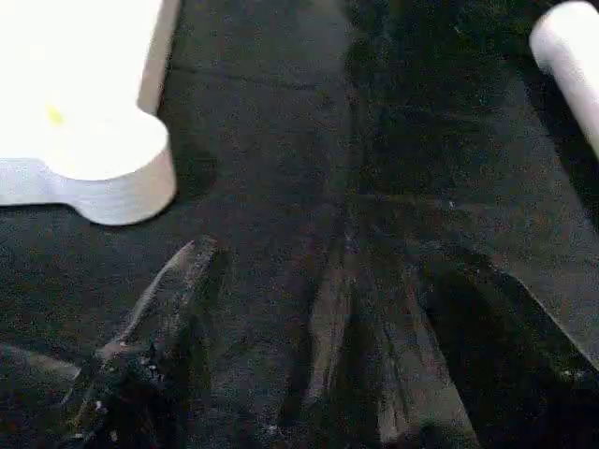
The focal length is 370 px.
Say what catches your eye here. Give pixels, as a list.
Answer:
- loose leg [572,47]

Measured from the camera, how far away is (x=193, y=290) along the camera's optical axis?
7.3 cm

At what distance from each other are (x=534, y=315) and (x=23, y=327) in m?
0.185

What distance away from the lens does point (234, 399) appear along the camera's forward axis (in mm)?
142

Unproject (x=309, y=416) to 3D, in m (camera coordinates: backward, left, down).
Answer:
(-0.140, -0.004, 0.071)

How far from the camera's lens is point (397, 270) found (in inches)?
7.28

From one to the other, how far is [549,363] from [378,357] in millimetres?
101

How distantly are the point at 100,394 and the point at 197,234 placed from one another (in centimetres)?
14.5

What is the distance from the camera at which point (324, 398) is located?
5.68 inches

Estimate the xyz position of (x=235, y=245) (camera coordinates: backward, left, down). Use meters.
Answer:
(-0.191, 0.033, 0.009)

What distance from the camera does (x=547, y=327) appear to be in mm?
65

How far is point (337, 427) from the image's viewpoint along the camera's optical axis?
0.451 feet

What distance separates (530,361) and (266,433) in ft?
0.336

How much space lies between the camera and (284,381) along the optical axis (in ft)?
0.486

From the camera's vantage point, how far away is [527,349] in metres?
0.064
